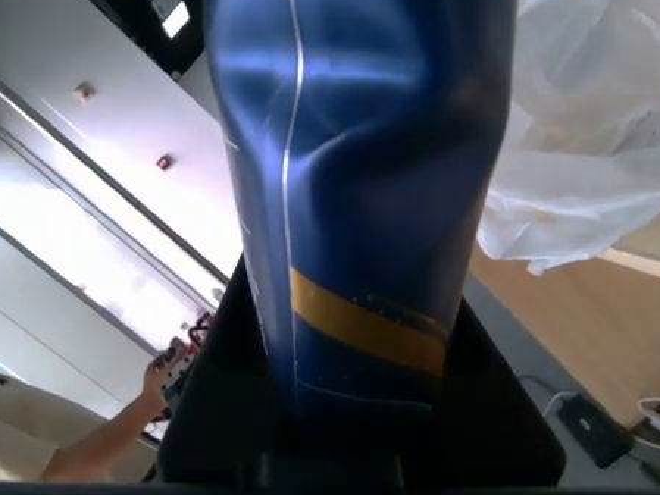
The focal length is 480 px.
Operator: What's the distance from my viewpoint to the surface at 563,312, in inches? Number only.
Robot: 45.9
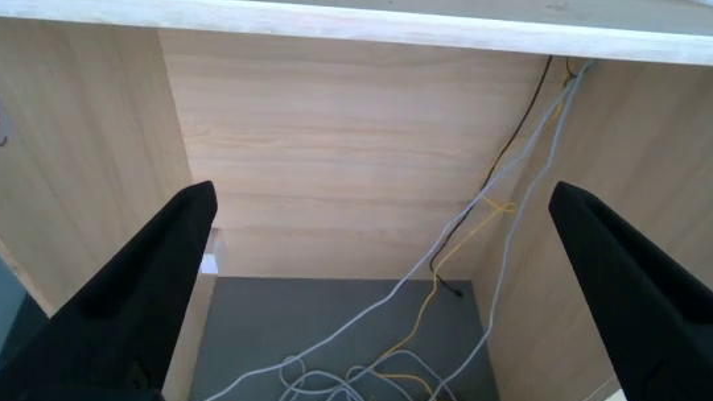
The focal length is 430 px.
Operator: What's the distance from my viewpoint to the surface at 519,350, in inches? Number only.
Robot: 39.6
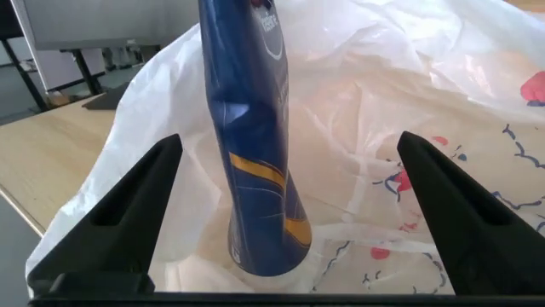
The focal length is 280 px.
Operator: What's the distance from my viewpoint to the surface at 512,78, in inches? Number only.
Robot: 7.8
